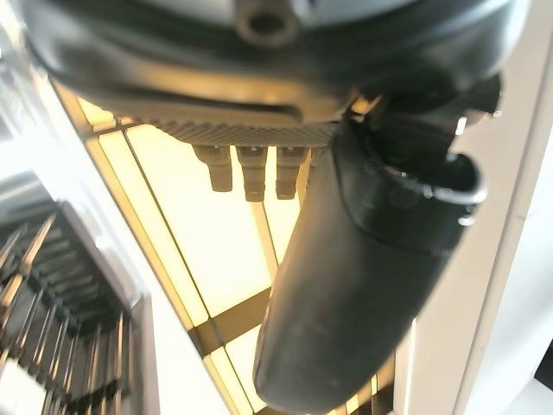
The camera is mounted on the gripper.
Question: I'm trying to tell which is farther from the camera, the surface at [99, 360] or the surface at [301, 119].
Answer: The surface at [99, 360].

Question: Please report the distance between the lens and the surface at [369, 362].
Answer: 0.074 metres.

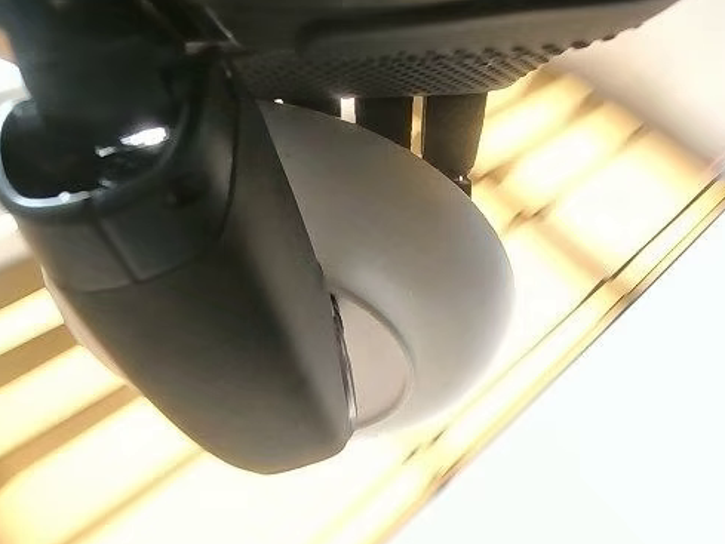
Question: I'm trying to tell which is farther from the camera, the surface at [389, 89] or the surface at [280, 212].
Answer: The surface at [389, 89].

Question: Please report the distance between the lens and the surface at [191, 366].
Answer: 0.073 metres.

